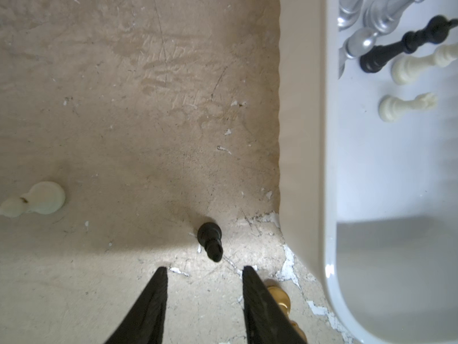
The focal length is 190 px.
To widen the gap between the cream pawn located at (35, 198) and the black pawn located at (209, 241) by moving only the black pawn located at (209, 241), should it be shoved right or left in the image?
=> right
Which sideways error, left or right from the camera's view, does the gripper have when the cream pawn located at (35, 198) is the reference?
=> right
